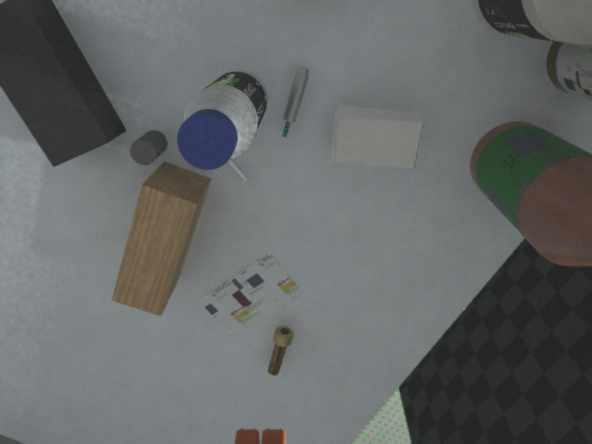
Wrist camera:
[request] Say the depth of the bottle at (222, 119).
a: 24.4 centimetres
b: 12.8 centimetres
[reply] a
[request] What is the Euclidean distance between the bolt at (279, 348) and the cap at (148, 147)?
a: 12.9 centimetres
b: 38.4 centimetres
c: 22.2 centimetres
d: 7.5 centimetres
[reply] c
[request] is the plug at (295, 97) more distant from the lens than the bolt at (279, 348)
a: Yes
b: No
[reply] b
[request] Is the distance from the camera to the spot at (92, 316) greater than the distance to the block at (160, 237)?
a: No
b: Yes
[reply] b
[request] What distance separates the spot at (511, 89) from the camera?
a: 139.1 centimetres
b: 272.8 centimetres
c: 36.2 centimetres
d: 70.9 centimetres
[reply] c
